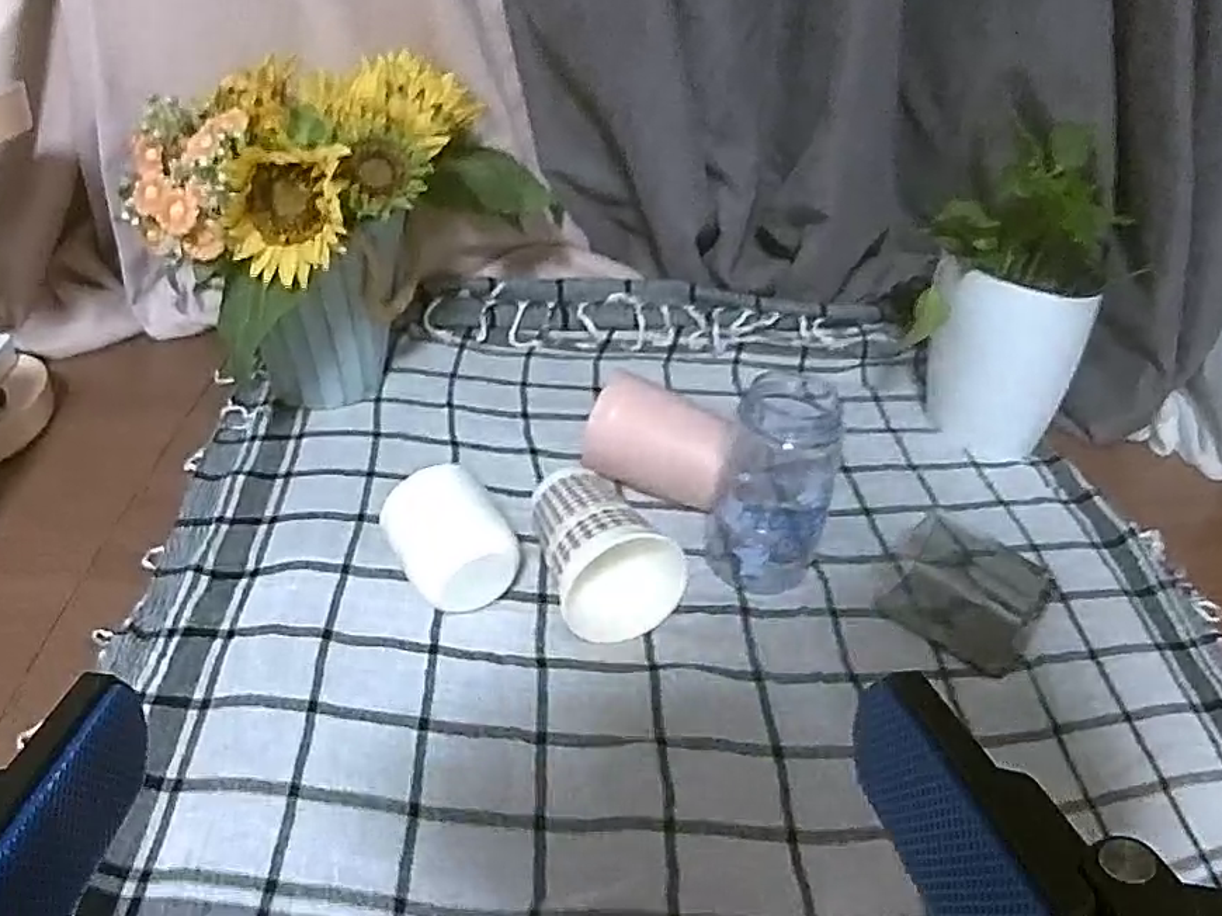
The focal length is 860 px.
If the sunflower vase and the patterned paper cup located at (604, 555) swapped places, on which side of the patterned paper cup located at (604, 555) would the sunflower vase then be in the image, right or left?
Right.
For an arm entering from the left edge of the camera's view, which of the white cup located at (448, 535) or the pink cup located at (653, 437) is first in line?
The white cup.
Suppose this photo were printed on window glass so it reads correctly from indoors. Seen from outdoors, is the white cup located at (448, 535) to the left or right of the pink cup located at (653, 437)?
Right.
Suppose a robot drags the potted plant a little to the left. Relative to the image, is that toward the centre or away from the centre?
Toward the centre.
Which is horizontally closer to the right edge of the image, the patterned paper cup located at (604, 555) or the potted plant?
The potted plant.
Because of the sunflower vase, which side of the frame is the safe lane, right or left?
Right.
